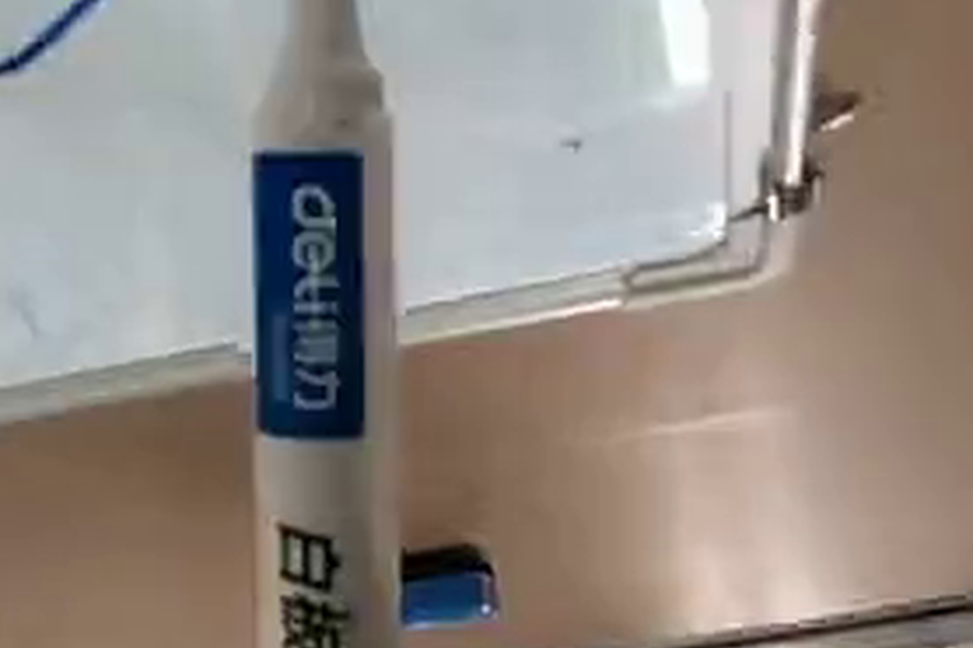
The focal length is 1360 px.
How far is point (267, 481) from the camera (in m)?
0.133
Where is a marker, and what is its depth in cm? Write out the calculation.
Location: (323, 478)
Edge pixels: (257, 501), (397, 499)
Size in pixels = √((397 − 257)² + (501 − 499)²) = 140 px
Actual size ≈ 1.4 cm
Depth = focal length × actual size / size in pixels = 1360 × 1.4 / 140 = 13.6 cm
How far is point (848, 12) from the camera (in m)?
0.271
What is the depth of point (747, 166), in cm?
31.2
